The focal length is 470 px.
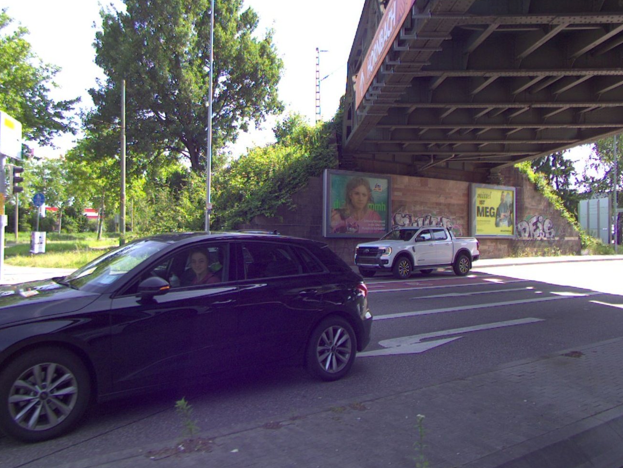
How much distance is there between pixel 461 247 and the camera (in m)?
19.2

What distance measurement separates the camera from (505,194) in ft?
93.6

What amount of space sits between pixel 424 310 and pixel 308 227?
11.9m

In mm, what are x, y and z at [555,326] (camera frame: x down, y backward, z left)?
(1321, -7615, -3610)

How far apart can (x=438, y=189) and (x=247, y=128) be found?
1556 cm

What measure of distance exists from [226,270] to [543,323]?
589cm

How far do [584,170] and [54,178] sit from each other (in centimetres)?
6525

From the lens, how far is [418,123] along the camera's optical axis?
1744 cm

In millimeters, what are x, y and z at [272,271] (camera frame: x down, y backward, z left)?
(347, -4586, 390)

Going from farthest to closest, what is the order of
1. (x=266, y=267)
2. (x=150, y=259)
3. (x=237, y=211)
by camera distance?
(x=237, y=211), (x=266, y=267), (x=150, y=259)

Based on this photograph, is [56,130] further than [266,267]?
Yes

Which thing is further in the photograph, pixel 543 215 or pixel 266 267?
pixel 543 215

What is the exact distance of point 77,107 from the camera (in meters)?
26.4

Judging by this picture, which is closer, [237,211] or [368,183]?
[237,211]

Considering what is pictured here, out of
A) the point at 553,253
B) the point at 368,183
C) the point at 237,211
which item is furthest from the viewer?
the point at 553,253

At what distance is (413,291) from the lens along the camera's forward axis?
11.9 meters

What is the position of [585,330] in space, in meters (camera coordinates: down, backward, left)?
(1.34, -7.44, -3.94)

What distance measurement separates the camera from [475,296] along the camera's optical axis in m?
11.0

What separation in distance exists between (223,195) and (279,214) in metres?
3.74

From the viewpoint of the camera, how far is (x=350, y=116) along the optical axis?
20.2 meters

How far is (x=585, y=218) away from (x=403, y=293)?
114ft

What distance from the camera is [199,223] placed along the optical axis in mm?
19465

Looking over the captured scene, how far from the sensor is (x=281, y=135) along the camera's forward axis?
24.3 m
